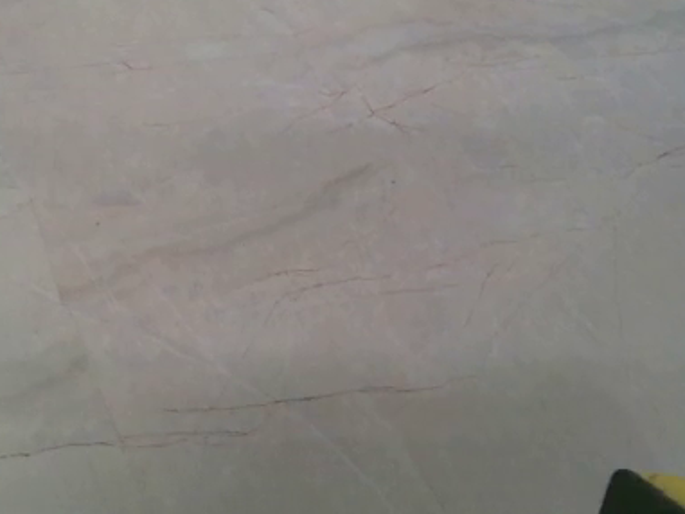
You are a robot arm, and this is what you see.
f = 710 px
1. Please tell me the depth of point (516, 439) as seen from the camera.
16.3 centimetres.
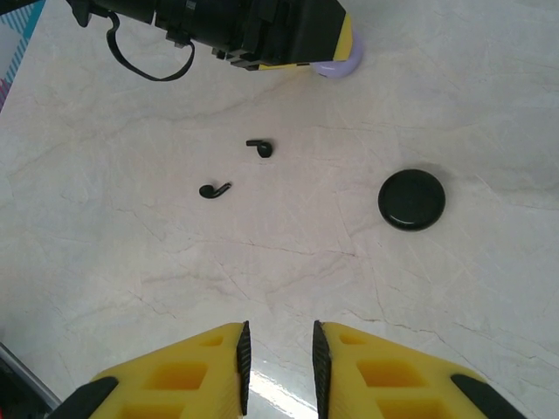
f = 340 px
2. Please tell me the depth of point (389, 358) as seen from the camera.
6.9 centimetres.
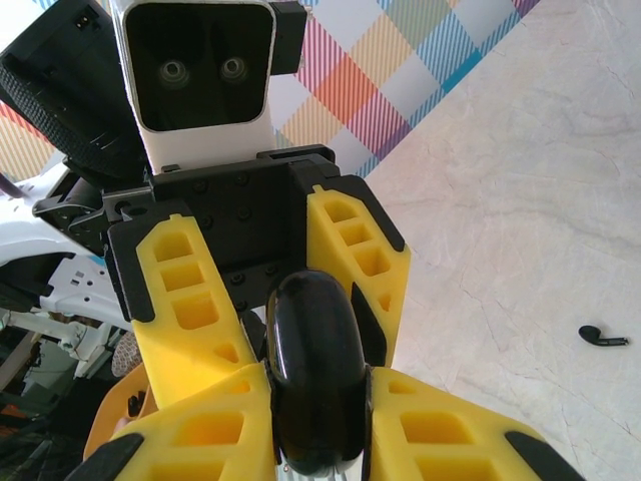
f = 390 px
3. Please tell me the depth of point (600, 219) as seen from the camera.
37.7 centimetres.
